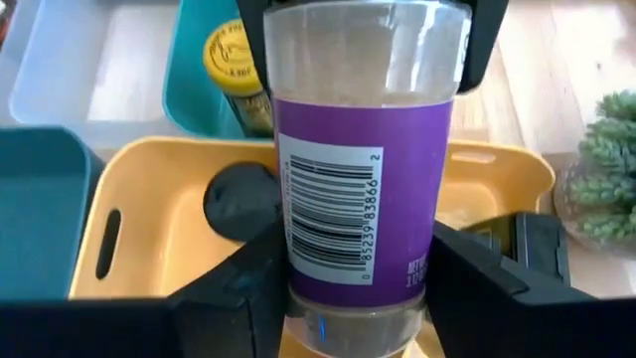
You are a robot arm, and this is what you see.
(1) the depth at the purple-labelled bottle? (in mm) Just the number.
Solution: 59
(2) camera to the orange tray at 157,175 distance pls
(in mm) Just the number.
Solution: 247
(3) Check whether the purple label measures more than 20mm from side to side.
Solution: yes
